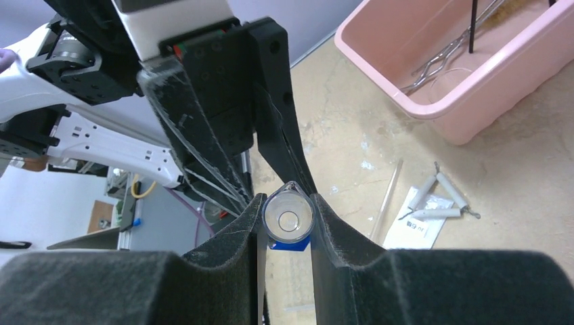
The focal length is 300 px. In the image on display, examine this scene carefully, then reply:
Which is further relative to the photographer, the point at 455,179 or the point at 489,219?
the point at 455,179

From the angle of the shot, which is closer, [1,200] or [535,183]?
[535,183]

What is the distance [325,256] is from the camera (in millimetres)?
80

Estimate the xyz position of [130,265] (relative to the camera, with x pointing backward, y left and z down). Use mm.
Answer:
(-34, 19, 11)

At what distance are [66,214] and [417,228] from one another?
9.222 ft

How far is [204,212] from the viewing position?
2.288 ft

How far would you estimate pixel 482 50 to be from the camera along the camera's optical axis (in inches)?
16.40

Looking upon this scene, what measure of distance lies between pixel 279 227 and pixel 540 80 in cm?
39.7

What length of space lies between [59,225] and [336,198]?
266.4cm

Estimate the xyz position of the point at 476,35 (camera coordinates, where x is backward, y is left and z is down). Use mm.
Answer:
(-429, -273, -195)

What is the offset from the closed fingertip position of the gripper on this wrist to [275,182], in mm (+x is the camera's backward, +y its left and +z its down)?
(-447, 33, 15)

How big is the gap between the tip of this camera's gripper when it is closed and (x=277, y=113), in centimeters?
5.9

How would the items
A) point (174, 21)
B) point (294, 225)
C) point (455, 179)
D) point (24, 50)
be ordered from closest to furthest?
1. point (294, 225)
2. point (174, 21)
3. point (24, 50)
4. point (455, 179)

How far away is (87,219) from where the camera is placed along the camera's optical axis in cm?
246.0

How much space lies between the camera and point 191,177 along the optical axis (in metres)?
0.208

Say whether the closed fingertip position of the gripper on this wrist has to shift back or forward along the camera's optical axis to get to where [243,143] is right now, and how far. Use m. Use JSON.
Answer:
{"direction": "forward", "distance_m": 0.077}

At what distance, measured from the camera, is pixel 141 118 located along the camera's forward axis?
77.9 cm

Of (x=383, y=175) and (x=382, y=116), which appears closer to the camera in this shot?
(x=383, y=175)

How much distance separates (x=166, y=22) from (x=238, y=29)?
37 mm

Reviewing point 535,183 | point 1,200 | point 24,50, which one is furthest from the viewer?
point 1,200

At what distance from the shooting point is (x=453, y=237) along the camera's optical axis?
36.3 centimetres

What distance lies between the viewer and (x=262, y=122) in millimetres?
203

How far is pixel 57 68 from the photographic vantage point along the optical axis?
0.726ft

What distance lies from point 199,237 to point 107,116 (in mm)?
384

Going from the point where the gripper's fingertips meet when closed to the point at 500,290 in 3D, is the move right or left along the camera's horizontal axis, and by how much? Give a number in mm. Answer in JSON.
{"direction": "right", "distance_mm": 25}

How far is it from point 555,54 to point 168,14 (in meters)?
0.374

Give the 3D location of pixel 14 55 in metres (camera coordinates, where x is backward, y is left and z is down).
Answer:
(-0.270, 0.258, -0.104)
